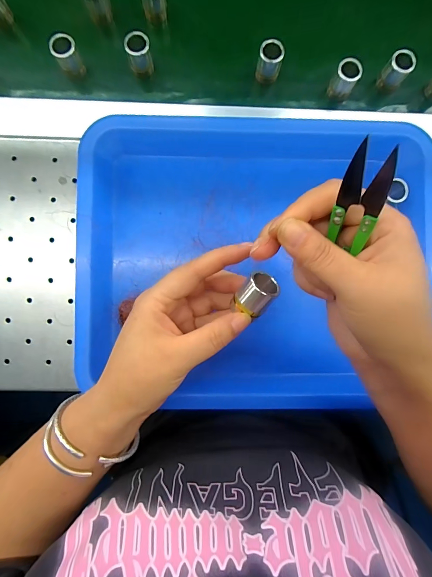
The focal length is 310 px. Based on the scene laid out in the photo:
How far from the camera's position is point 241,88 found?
319 mm

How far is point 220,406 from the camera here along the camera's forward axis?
312 mm

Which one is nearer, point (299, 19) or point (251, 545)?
point (251, 545)

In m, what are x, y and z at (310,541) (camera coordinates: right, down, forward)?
(0.058, 0.155, 0.188)

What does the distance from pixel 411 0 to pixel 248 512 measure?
515 mm

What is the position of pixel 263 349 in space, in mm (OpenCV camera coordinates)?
(47, 61, 307)

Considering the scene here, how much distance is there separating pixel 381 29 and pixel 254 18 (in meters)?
0.137

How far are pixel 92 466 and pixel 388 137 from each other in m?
0.372

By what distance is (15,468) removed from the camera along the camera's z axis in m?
0.226

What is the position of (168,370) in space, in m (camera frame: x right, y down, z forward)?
(-0.030, 0.051, 0.191)

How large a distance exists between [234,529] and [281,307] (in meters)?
0.180

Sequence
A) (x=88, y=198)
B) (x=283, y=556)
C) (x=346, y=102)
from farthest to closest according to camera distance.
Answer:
(x=346, y=102), (x=88, y=198), (x=283, y=556)

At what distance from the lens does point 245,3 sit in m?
0.317

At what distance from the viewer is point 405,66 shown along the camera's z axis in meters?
0.294

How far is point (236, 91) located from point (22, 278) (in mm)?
286

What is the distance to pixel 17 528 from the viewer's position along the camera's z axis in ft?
0.708

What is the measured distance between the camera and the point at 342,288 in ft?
0.514

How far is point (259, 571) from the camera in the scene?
0.174 meters

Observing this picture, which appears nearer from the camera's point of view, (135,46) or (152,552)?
(152,552)

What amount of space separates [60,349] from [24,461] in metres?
0.100

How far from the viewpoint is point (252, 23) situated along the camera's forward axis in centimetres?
31.7

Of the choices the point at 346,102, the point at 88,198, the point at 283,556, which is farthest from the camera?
the point at 346,102

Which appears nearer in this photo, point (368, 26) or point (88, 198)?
point (88, 198)
